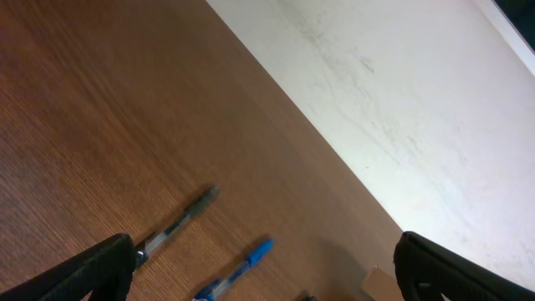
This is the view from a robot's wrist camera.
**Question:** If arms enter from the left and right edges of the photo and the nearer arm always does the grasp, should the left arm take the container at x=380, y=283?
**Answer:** no

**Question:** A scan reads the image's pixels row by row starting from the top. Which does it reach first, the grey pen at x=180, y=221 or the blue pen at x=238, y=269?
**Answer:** the grey pen

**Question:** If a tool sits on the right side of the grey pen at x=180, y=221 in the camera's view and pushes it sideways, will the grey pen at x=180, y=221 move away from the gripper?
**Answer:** yes

